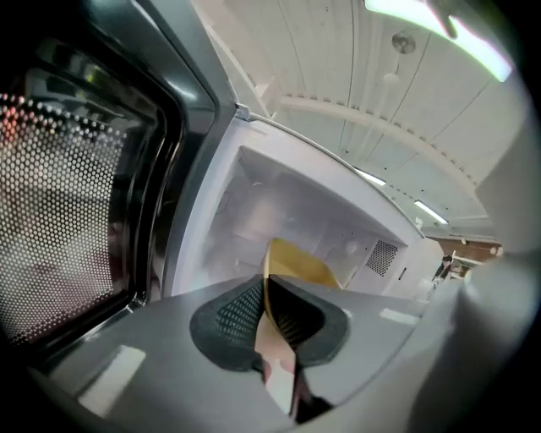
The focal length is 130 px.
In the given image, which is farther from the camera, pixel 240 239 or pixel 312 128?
pixel 312 128

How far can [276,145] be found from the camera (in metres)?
0.110

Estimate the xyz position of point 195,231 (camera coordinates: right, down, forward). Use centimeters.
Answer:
(-7.0, 1.6, 11.3)

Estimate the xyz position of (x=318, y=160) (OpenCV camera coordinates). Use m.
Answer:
(0.049, -0.052, 0.114)

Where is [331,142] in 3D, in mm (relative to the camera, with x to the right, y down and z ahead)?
(1534, -1733, 2661)

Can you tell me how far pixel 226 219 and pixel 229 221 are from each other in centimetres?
1.8

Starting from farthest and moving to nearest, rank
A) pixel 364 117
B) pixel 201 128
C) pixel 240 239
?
pixel 364 117 → pixel 240 239 → pixel 201 128

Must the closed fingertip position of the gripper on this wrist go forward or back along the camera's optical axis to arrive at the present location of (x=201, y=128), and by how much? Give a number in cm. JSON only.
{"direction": "back", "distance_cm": 4.1}

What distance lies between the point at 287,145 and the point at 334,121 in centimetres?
282.6

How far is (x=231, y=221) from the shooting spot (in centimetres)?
35.9

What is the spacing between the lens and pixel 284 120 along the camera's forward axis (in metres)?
2.473

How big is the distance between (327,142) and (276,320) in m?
3.574

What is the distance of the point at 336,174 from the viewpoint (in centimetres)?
11.7

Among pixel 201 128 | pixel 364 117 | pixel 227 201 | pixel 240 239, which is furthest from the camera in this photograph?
pixel 364 117

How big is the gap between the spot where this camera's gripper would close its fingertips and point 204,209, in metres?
0.089

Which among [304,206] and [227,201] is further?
[304,206]

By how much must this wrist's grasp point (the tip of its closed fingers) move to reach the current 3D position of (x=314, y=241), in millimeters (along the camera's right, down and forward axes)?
(146, 36, 291)

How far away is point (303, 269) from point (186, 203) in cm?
18.6

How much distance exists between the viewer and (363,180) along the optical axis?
0.119 m

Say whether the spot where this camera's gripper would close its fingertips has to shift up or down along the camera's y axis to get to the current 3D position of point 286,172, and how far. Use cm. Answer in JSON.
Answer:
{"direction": "up", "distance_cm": 9.7}

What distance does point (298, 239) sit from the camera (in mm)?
406

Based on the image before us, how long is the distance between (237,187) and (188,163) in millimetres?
237

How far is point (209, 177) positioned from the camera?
104 millimetres

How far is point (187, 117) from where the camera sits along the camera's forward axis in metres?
0.056

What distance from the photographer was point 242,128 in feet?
0.345

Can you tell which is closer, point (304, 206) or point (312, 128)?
point (304, 206)

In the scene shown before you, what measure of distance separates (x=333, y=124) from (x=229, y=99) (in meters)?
2.945
